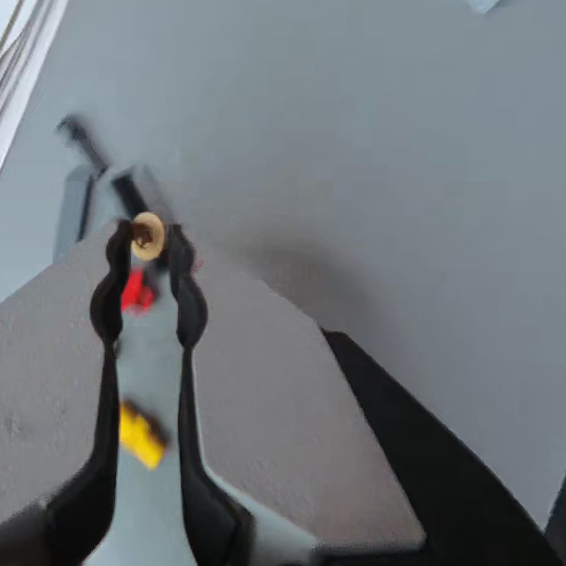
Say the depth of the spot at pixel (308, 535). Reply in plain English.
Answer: The depth is 6.7 centimeters.
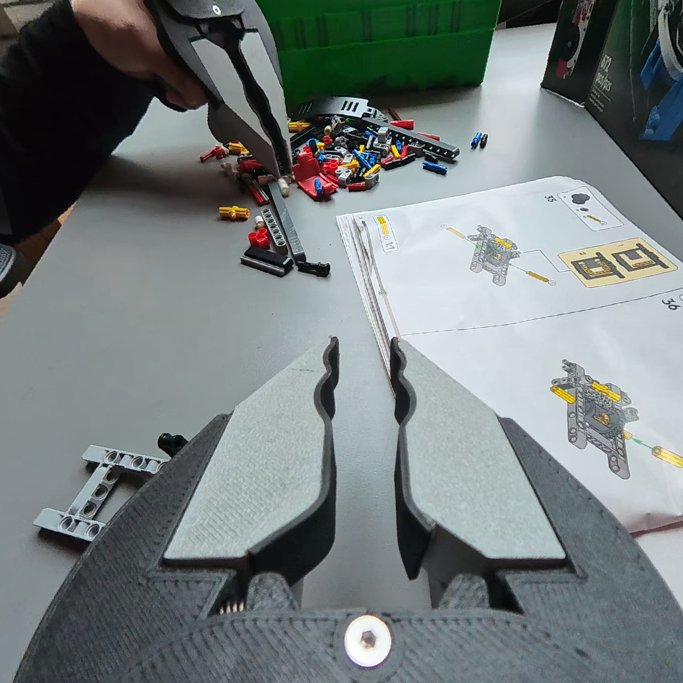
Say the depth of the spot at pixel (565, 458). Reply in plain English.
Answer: The depth is 15.6 centimeters.
